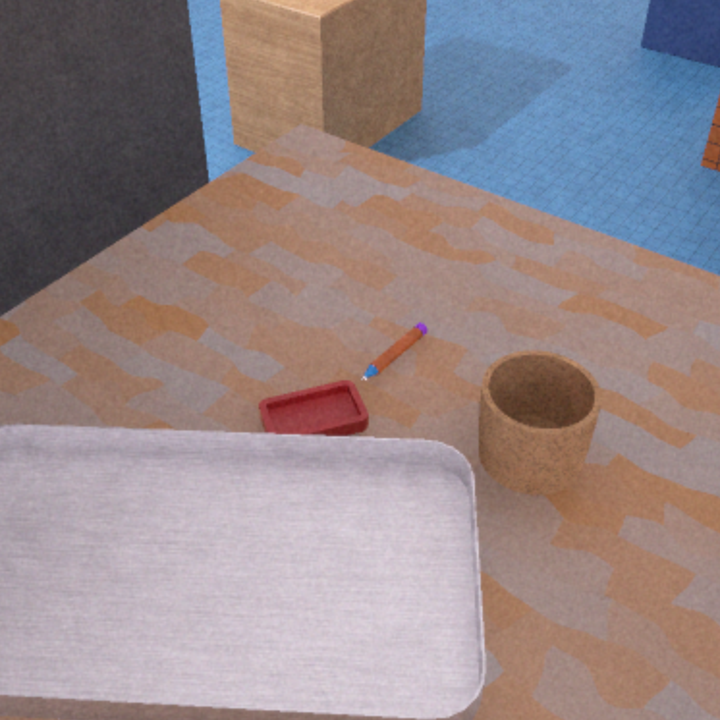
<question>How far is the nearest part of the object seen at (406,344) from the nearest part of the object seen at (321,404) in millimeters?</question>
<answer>13 mm.</answer>
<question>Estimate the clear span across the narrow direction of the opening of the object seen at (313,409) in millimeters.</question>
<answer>37 mm.</answer>
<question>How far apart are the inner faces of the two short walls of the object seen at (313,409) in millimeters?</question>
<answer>71 mm.</answer>
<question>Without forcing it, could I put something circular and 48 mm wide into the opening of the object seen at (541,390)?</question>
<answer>Yep.</answer>
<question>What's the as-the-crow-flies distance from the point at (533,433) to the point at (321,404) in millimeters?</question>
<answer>191 mm.</answer>
